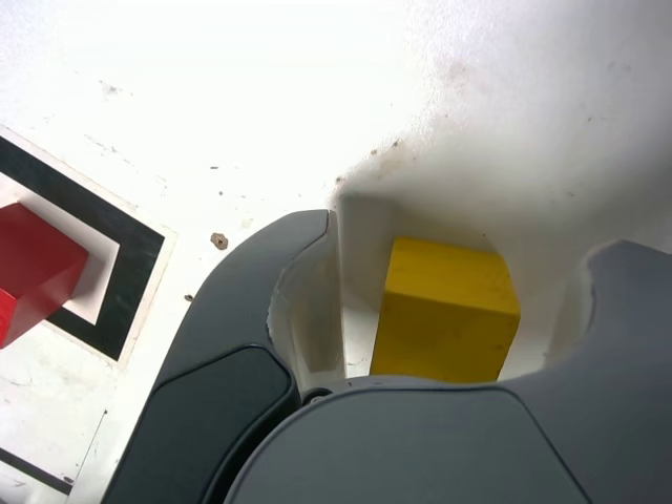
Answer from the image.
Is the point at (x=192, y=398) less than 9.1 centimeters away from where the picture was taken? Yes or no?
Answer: Yes.
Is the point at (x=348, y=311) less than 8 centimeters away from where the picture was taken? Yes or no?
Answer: No.
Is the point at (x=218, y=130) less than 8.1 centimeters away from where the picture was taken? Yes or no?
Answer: No.
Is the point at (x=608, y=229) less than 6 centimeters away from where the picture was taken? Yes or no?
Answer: No.
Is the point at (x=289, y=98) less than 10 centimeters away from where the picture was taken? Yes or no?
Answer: No.
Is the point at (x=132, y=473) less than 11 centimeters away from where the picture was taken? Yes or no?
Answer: Yes.
